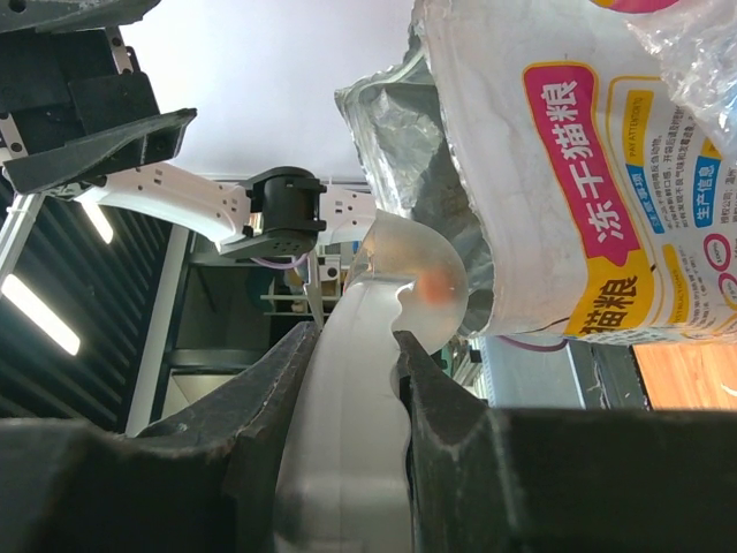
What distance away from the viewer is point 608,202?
7.94 inches

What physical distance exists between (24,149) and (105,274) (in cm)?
380.5

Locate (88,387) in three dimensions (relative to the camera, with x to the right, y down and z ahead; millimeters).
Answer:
(-2005, 795, 3542)

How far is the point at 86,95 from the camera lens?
1.060ft

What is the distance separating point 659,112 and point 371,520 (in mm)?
201

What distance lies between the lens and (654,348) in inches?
19.18

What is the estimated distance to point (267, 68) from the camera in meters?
0.79

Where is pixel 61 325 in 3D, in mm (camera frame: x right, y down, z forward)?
(-1921, 306, 3099)

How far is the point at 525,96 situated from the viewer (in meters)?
0.20

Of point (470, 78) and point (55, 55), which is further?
point (55, 55)

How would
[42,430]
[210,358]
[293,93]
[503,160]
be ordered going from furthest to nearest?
[210,358] → [293,93] → [503,160] → [42,430]

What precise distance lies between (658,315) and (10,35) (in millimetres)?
379

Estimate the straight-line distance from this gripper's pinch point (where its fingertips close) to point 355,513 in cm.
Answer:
7.0

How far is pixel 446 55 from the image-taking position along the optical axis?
19.2cm

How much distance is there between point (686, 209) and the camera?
0.731ft

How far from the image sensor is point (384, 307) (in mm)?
149

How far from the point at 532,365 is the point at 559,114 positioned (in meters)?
0.65

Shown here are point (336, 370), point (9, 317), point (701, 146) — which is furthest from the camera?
point (9, 317)

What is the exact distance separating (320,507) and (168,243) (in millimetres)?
4762

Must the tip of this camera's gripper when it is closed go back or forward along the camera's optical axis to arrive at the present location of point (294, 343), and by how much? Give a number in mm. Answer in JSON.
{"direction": "back", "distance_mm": 23}

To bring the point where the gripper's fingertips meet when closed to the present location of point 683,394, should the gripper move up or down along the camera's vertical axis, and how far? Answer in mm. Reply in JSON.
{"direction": "down", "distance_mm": 91}

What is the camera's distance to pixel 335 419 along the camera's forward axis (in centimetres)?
10.2

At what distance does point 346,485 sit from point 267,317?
461.1 cm

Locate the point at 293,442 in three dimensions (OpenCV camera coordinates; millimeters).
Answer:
(-15, 33, 98)

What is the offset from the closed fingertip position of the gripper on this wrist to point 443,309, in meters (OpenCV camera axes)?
(0.032, -0.005, 0.032)

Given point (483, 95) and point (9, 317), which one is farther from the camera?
point (9, 317)
